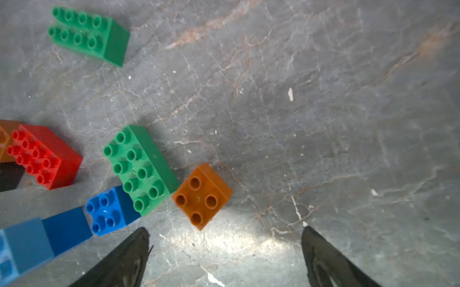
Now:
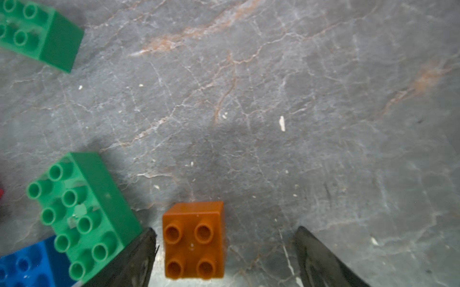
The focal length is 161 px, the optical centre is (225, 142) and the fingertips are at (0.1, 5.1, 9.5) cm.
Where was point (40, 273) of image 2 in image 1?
[113, 209]
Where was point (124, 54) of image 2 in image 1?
[160, 47]
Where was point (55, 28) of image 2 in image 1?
[112, 32]
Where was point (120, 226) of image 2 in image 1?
[165, 177]
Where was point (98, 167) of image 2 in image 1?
[146, 136]
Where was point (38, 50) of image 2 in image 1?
[102, 51]
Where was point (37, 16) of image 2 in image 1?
[101, 25]
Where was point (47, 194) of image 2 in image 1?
[115, 154]
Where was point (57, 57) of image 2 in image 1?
[113, 55]
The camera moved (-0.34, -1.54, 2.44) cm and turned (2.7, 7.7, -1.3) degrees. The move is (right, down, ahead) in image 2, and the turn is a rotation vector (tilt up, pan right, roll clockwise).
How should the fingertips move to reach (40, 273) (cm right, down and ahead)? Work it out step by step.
In image 1: (113, 209)
Lens distortion: small
With the camera's turn undone = (113, 209) rotated by (-2.7, -7.7, 1.3) degrees = (72, 223)
Parallax in y = 223 − 273 = -50 px
Pixels from centre = 223 − 142 = 81 px
Depth = (focal length × move down − pixels from centre × move ahead) / parallax = (161 × (-1.54) − 81 × 2.44) / (-50) = (-247.94 − 197.64) / (-50) = -445.58 / (-50) = 8.9 cm
Right of the camera ≈ -10.3 cm
Down from the camera ≈ 6.8 cm
From the fingertips = (right, down, depth) − fingertips = (-10.3, 6.8, 8.9) − (0.1, 5.1, 9.5) = (-10.4, 1.7, -0.6) cm
Between the fingers? no
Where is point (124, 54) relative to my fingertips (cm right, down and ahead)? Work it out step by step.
In image 1: (160, 47)
Lens distortion: small
With the camera's turn undone = (160, 47) rotated by (-2.7, -7.7, 1.3) degrees = (138, 49)
Parallax in x = 138 − 124 = 14 px
Pixels from centre = 138 − 225 = -87 px
Depth = (focal length × move right − pixels from centre × move ahead) / parallax = (161 × (-0.34) − (-87) × 2.44) / 14 = (-54.74 − (-212.28)) / 14 = 157.54 / 14 = 11.3 cm
Right of the camera ≈ -7.1 cm
Down from the camera ≈ -5.9 cm
From the fingertips = (right, down, depth) − fingertips = (-7.1, -5.9, 11.3) − (0.1, 5.1, 9.5) = (-7.2, -11.0, 1.8) cm
Between the fingers? no
